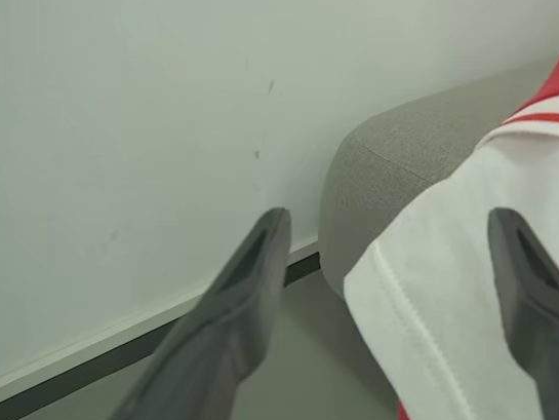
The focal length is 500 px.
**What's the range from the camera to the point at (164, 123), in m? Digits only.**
0.624

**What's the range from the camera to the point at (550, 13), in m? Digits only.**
0.970

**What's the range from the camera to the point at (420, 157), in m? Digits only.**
0.534

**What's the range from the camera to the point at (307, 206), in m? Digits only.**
0.806

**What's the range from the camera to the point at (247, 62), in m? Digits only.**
0.646

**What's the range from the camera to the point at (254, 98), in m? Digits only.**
0.675

